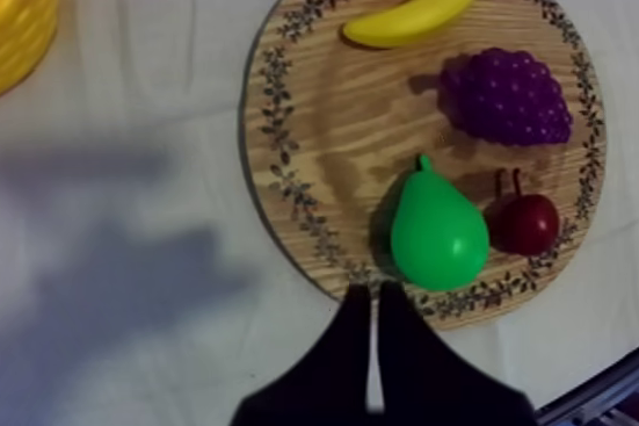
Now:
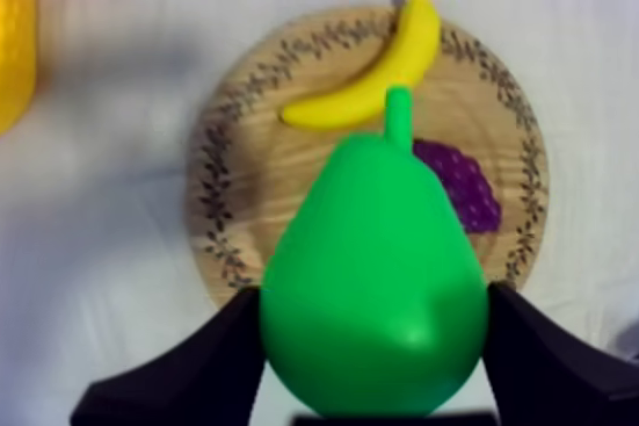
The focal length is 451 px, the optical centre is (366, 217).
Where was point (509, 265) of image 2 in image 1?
[582, 180]
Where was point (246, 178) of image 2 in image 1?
[310, 102]
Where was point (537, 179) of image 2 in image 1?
[591, 92]
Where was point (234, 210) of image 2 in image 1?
[300, 139]
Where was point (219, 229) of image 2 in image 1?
[284, 161]
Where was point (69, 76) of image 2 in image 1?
[96, 12]
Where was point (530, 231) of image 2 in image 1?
[595, 145]
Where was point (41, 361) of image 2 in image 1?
[71, 359]
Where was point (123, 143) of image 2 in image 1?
[164, 77]
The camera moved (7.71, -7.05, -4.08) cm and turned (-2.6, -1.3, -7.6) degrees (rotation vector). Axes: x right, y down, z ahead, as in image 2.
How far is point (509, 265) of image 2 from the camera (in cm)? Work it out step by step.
Same point in image 1: (582, 180)
Lens distortion: too large to triangulate
Depth ~ 42.7 cm
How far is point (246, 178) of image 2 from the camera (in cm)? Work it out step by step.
Same point in image 1: (310, 102)
Lens distortion: small
With the camera's turn undone = (310, 102) rotated by (2.6, 1.3, 7.6) degrees = (337, 74)
Shift in y = 74 - 178 = -104 px
Pixels from centre = 74 - 217 = -143 px
Depth = (focal length * move down - pixels from centre * move ahead) / shift = (451 * (-7.05) - (-143) * (-4.08)) / (-104) = (-3179.55 - 583.44) / (-104) = -3762.99 / (-104) = 36.2 cm
